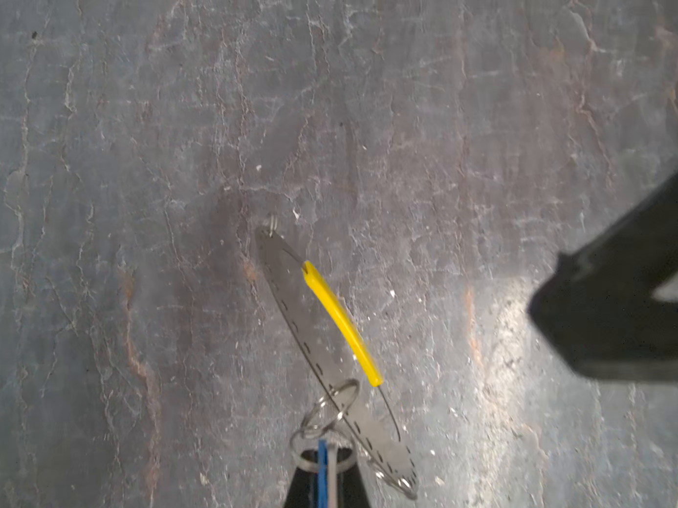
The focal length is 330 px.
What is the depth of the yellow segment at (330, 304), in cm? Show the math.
Real span ~ 10.2 cm
Edges: (304, 262), (380, 383)
Apparent span = sqrt((380 - 304)**2 + (383 - 262)**2) = 143 px
Distance from the camera = focal length * real span / apparent span = 330 * 10.2 / 143 = 23.5 cm
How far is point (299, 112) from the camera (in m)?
0.26
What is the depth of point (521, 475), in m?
0.23
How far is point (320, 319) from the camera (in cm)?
25.1
